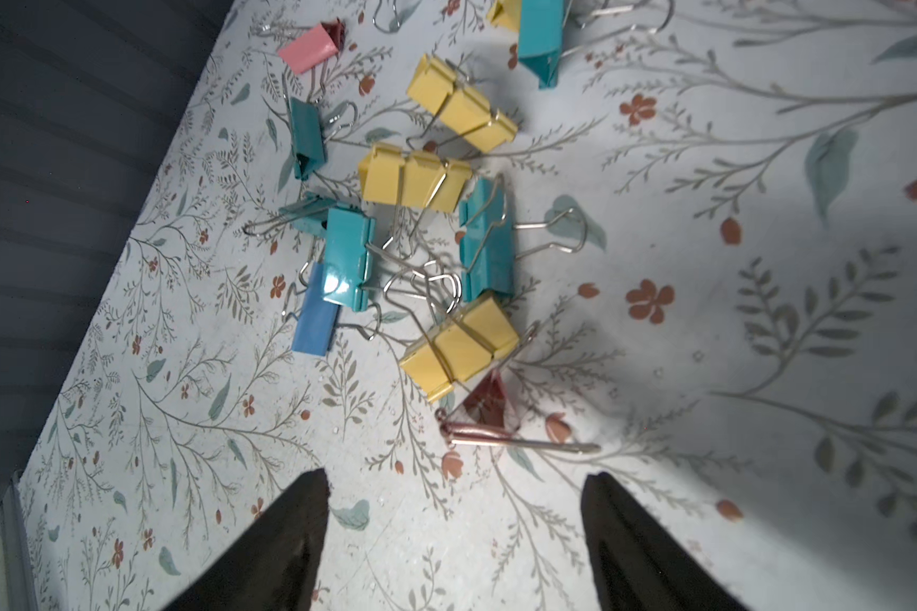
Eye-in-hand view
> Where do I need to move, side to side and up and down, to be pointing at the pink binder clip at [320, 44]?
Left 0.106 metres, up 0.121 metres.
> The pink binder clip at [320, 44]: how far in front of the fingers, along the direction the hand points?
0.252 metres.
